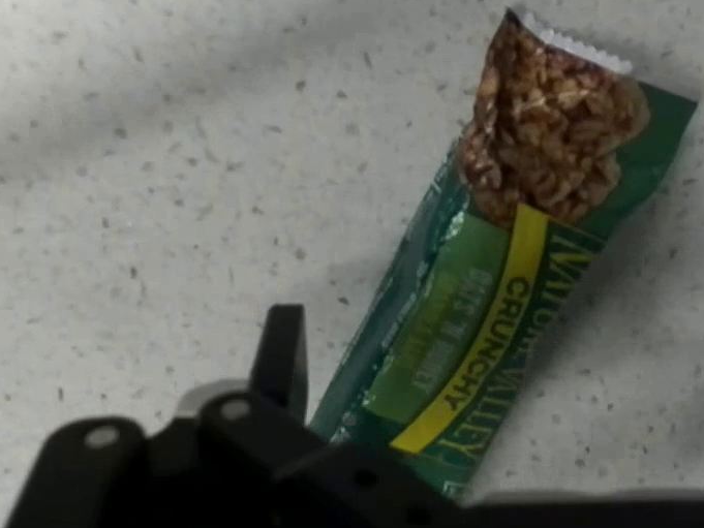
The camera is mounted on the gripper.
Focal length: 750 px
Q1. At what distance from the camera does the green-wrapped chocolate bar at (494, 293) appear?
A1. 16.7 centimeters

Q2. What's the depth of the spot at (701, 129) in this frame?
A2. 18.1 centimeters

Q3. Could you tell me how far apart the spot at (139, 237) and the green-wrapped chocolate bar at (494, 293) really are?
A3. 8.7 centimeters

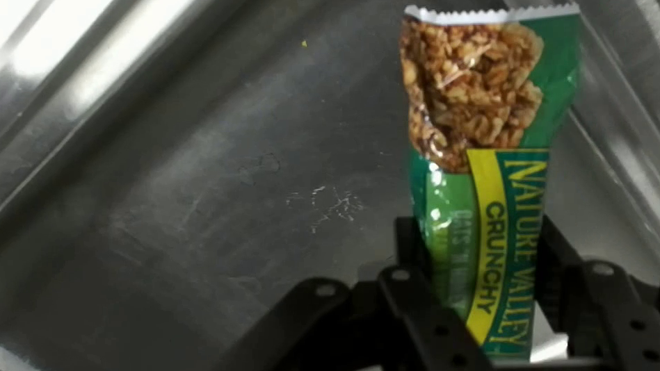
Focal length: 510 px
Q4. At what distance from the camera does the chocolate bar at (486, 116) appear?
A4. 12.9 centimeters

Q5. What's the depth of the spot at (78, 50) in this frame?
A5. 22.5 centimeters

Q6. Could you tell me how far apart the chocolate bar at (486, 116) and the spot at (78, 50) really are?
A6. 17.8 centimeters

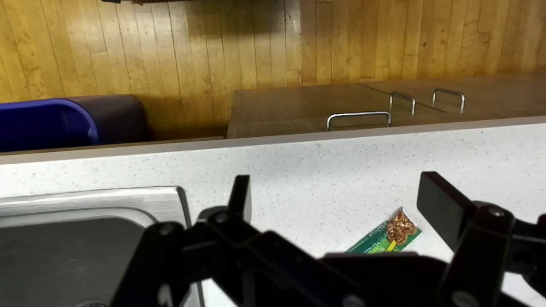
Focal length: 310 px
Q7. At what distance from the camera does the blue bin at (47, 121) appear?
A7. 99.6 centimeters

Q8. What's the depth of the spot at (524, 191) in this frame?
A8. 43.3 centimeters

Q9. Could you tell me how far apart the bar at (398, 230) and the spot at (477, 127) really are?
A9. 16.5 centimeters

